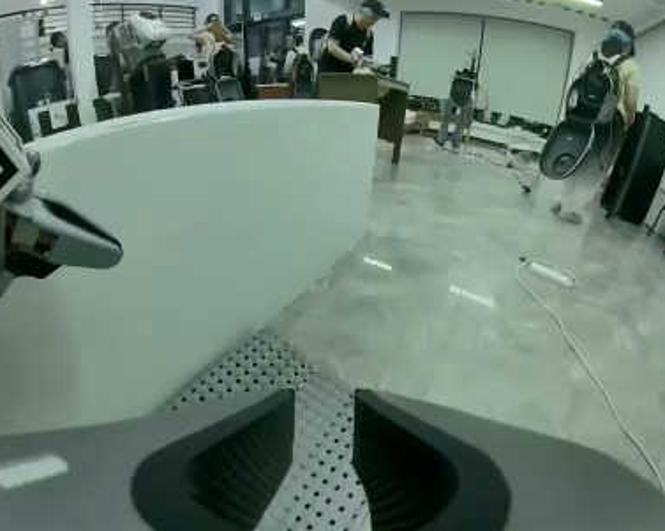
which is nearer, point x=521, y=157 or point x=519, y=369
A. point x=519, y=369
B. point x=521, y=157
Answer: A
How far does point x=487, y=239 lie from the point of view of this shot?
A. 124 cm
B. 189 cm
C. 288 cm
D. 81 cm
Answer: A
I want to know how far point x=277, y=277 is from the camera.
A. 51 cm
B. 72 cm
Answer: B
